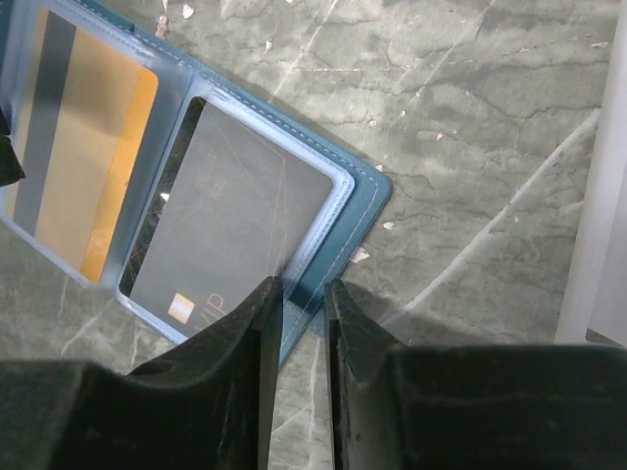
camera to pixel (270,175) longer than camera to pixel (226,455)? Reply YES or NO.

YES

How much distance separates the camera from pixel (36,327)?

approximately 214 mm

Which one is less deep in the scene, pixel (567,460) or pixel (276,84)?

pixel (567,460)

